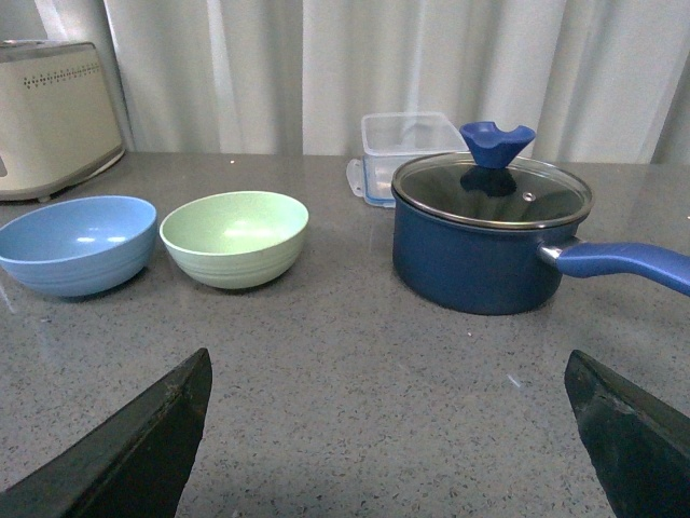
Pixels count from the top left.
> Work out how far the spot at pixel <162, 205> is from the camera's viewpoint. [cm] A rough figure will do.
57 centimetres.
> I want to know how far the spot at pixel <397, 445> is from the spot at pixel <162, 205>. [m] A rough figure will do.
0.45 metres.
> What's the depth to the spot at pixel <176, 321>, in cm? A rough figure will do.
36 centimetres.
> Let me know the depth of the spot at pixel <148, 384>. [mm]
295 millimetres.
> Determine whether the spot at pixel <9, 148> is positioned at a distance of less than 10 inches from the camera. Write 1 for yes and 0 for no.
0
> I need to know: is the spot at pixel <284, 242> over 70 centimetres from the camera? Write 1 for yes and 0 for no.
0
